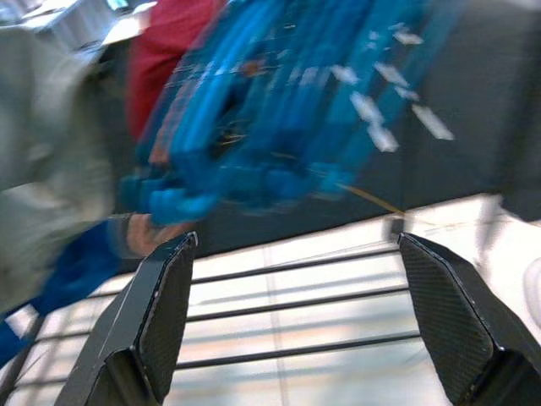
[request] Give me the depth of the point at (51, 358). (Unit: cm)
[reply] About 89.6 centimeters
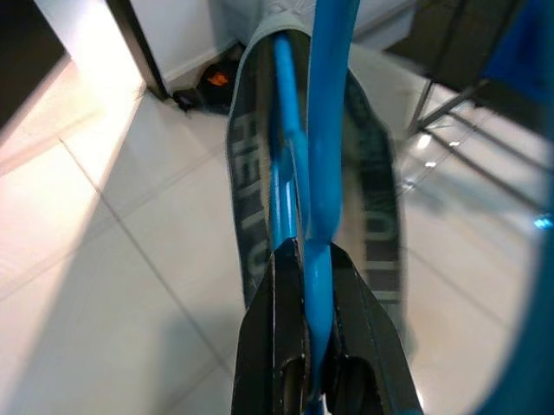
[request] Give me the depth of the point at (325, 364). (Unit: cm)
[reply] About 7.0 centimeters
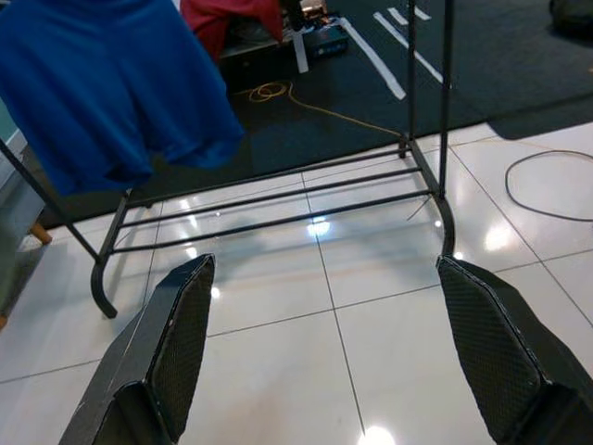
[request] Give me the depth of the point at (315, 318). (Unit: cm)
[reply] About 92.3 centimeters
